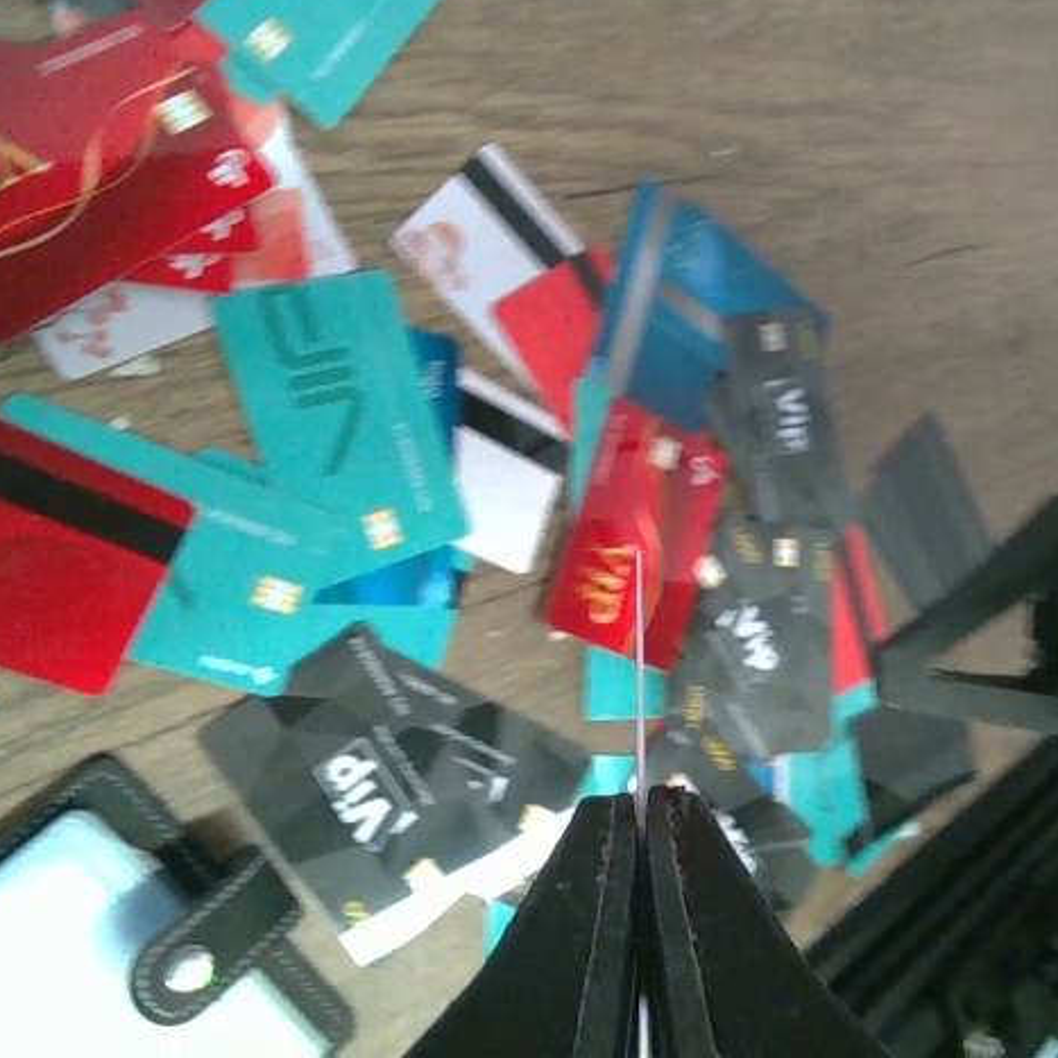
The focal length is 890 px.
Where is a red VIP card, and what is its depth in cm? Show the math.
Position in the image: (655, 485)
Endpoints: (607, 646), (678, 429)
Apparent span = √((678 − 607)² + (646 − 429)²) = 228 px
Actual span ≈ 8.5 cm
Depth = focal length × actual span ÷ apparent span = 890 × 8.5 ÷ 228 = 33.2 cm
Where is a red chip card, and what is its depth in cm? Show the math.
Position in the image: (549, 320)
Endpoints: (498, 320), (592, 344)
Apparent span = √((592 − 498)² + (344 − 320)²) = 97 px
Actual span ≈ 3.5 cm
Depth = focal length × actual span ÷ apparent span = 890 × 3.5 ÷ 97 = 32.1 cm
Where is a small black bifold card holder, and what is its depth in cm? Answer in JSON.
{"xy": [236, 911], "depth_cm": 21.4}
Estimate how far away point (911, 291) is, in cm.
42.2
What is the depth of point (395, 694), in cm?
26.2
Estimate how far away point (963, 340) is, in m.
0.443
